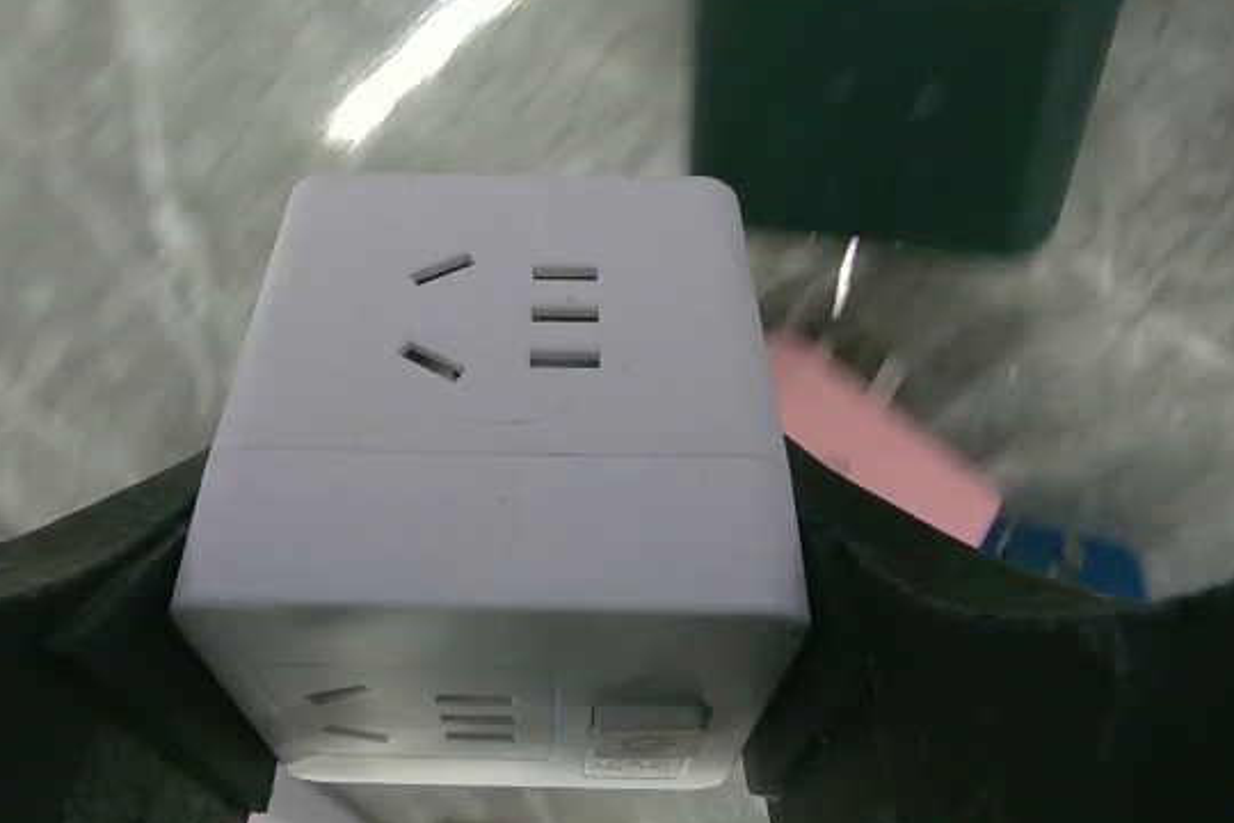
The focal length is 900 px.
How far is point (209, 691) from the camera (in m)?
0.098
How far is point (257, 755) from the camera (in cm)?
11.2
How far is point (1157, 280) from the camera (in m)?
0.185
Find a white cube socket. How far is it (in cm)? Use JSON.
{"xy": [499, 442], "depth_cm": 9.2}
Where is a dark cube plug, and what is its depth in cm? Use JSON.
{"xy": [915, 30], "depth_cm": 12.2}
